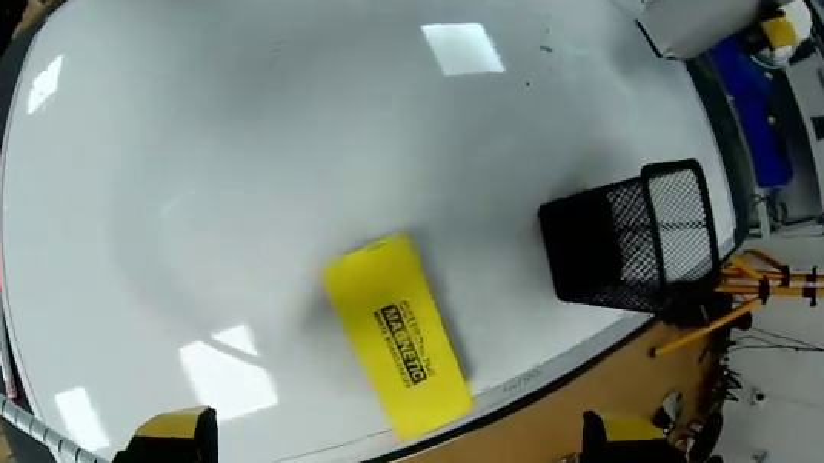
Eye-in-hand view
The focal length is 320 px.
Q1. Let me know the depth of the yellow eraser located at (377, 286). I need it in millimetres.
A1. around 164 millimetres

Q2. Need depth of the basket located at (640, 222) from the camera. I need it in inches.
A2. around 5.0 inches

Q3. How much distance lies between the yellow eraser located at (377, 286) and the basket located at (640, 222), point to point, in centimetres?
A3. around 13.9 centimetres

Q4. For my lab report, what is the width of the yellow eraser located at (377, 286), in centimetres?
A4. around 4.7 centimetres

